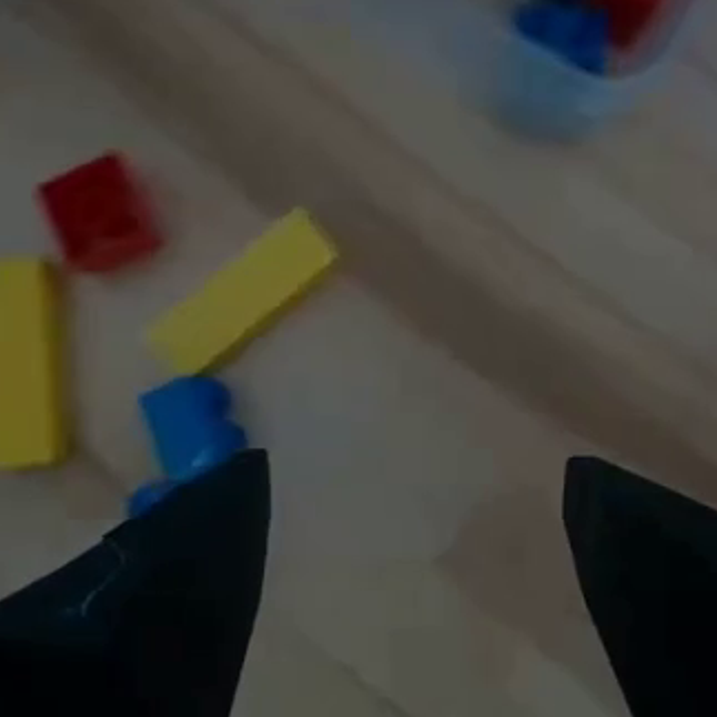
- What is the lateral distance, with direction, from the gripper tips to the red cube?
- The side offset from the fingertips to the red cube works out to 10.0 centimeters to the left.
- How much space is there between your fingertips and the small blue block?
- The gap from the gripper tips to the small blue block is around 14.1 centimeters.
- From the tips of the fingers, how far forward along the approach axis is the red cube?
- The forward distance from the fingertips along the tool axis to the red cube is 15.5 centimeters.
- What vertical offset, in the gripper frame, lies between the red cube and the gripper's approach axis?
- The gripper's vertical error to the red cube, expressed in its own frame, is 1.5 centimeters up.
